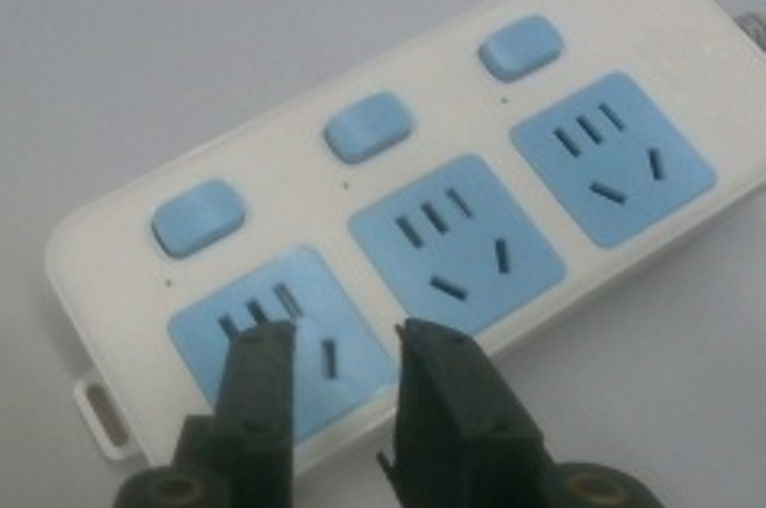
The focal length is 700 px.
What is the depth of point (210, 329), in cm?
13.8
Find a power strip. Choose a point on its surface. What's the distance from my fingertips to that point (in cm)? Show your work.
Where the fingertips would meet: pixel (340, 371), depth ≈ 11.2 cm
Power strip: pixel (442, 249), depth ≈ 14.5 cm
Ahead = object depth − fingertip depth = 14.5 − 11.2 = 3.3 cm
Right of the fingertips ≈ 2.4 cm
Down from the fingertips ≈ -2.3 cm
Total distance = √(ahead² + right² + down²) = √(3.3² + 2.4² + (-2.3)²) = 4.7 cm
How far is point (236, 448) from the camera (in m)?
0.075
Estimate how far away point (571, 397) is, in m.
0.167
